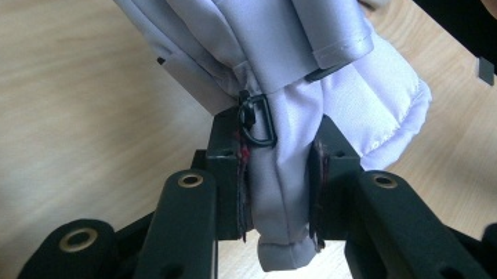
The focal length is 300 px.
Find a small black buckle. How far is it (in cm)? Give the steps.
Location: (249, 101)
Edges: (248, 92), (262, 145)
Apparent size = √((262 − 248)² + (145 − 92)²) = 55 px
Physical size ≈ 1.6 cm
Depth = focal length × physical size / apparent size = 300 × 1.6 / 55 = 8.7 cm
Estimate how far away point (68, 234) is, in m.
0.06
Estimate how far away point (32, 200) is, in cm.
16.5
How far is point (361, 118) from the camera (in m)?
0.10
